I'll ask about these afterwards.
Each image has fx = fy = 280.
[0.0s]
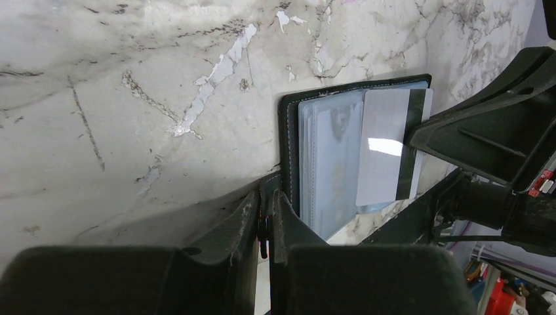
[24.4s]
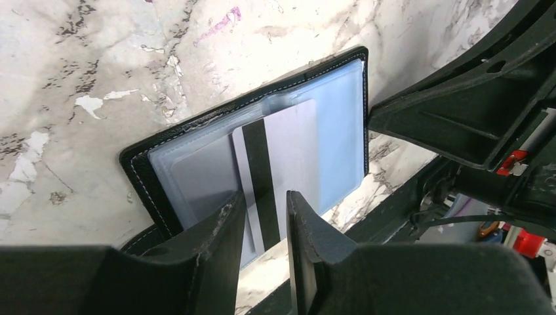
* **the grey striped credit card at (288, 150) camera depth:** 16.6 cm
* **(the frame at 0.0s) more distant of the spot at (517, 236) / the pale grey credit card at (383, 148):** The spot at (517, 236)
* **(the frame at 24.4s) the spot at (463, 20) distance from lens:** 26.2 cm
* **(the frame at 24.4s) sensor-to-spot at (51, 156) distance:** 10.1 cm
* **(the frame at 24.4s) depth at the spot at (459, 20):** 25.5 cm
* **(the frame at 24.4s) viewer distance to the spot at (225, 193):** 14.9 cm
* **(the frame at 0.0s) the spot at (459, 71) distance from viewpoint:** 32.1 cm
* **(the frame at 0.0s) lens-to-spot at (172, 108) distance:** 11.1 cm
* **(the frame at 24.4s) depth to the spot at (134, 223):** 13.1 cm
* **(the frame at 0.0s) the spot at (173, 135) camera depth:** 11.4 cm
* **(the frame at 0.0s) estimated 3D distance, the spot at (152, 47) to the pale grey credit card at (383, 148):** 16.1 cm
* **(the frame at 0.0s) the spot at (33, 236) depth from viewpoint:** 9.1 cm
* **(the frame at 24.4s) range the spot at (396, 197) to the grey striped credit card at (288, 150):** 19.0 cm
